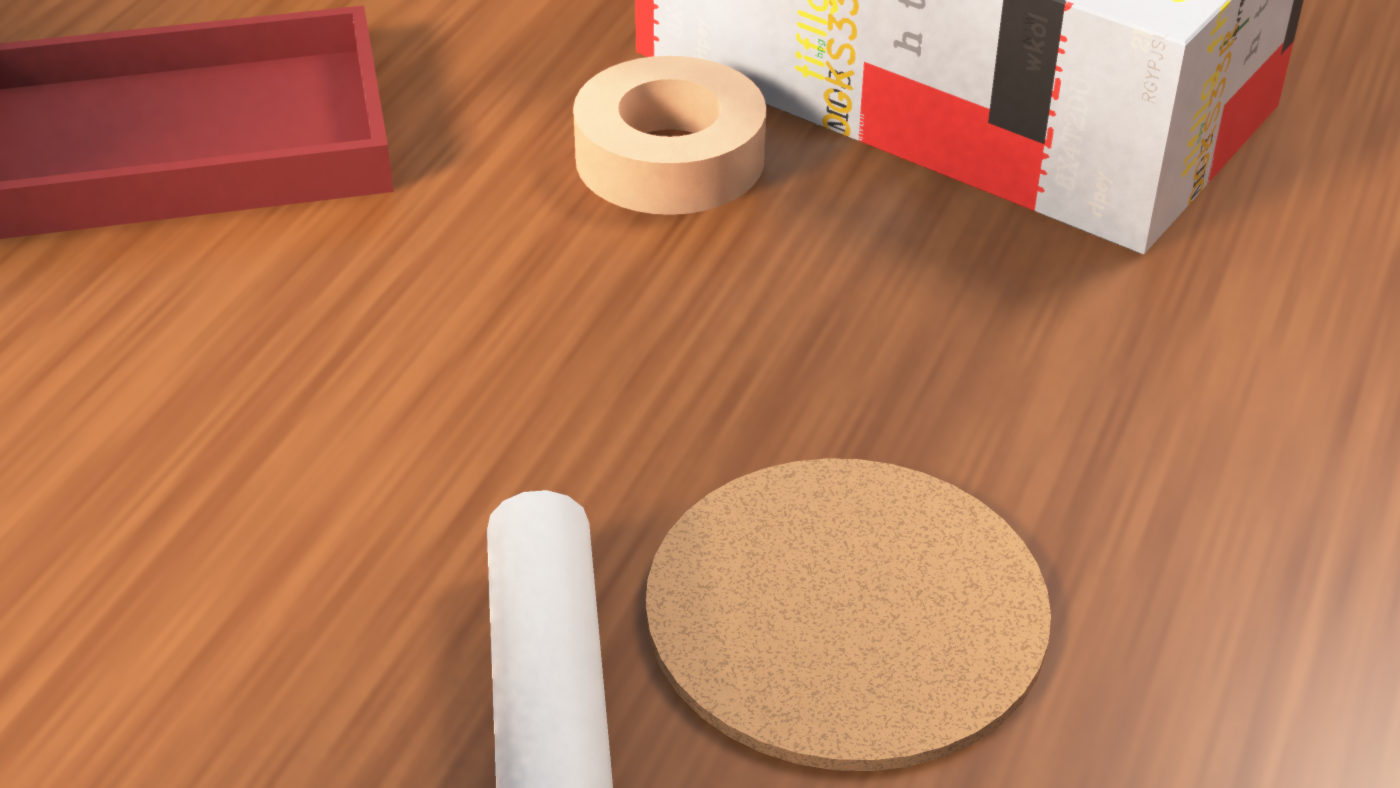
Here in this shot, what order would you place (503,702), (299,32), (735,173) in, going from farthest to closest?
(299,32) → (735,173) → (503,702)

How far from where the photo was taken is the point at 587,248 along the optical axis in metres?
0.585

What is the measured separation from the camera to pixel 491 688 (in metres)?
0.459

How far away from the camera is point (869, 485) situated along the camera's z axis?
1.657 ft

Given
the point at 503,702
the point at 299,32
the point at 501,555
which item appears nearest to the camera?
the point at 503,702

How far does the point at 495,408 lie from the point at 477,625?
0.078 m

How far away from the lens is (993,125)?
0.591 meters

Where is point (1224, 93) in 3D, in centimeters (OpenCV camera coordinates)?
(15.6, -9.0, 58.5)

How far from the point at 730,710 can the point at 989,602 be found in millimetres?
71

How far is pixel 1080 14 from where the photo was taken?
550mm

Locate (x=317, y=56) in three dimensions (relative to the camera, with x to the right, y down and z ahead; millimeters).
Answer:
(-128, -113, 658)

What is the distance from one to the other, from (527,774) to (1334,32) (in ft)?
1.387

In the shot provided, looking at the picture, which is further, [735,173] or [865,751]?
[735,173]

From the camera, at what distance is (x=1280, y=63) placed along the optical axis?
624 millimetres

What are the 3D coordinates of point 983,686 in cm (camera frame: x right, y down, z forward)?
(6.6, 6.8, 45.6)

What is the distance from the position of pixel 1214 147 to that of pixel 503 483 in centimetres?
24.7

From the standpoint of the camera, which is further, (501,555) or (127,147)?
(127,147)

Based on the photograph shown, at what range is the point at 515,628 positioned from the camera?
44.2cm

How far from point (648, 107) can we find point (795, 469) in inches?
6.50

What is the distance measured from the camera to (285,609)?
47.8cm

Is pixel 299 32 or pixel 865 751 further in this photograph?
pixel 299 32

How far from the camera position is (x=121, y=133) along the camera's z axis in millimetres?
623

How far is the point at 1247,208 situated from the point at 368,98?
10.79 inches
